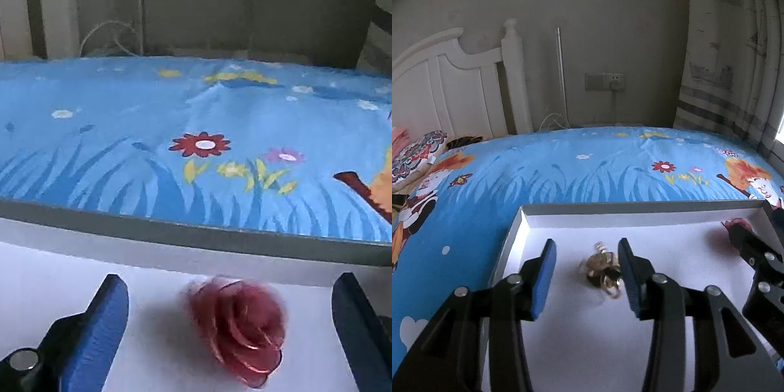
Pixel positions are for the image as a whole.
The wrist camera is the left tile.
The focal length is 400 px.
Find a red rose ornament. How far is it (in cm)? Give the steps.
Location: (239, 329)
Edge pixels: (208, 348), (278, 300)
Span in pixels = √((278 - 208)² + (348 - 300)²) = 85 px
Real span ≈ 3.3 cm
Distance = focal length · real span / span in pixels = 400 · 3.3 / 85 = 15.5 cm
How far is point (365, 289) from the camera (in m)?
0.173
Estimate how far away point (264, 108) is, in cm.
33.0
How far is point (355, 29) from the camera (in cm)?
81.6
